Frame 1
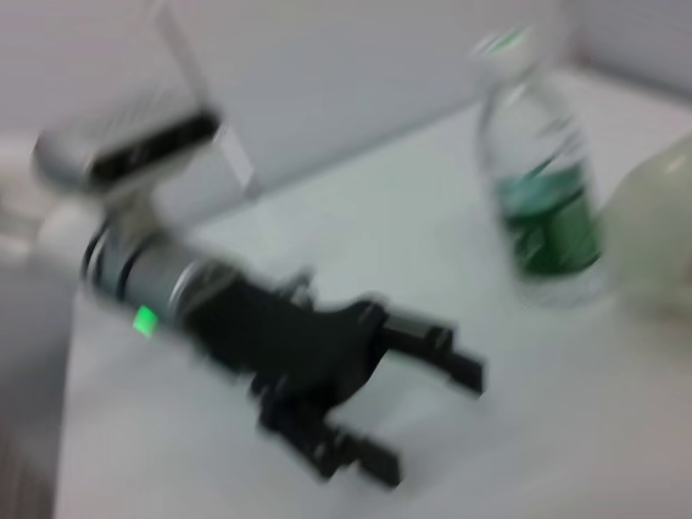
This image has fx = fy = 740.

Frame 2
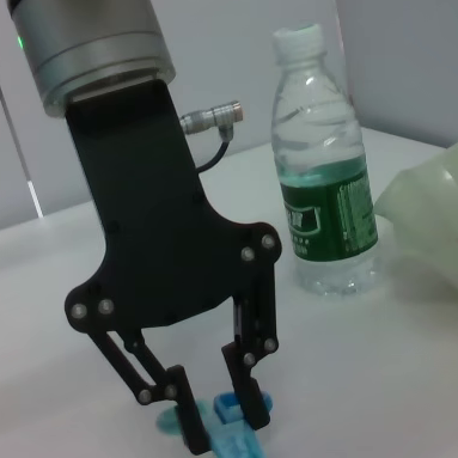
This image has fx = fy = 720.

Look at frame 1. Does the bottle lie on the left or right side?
Right.

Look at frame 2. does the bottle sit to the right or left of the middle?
Right.

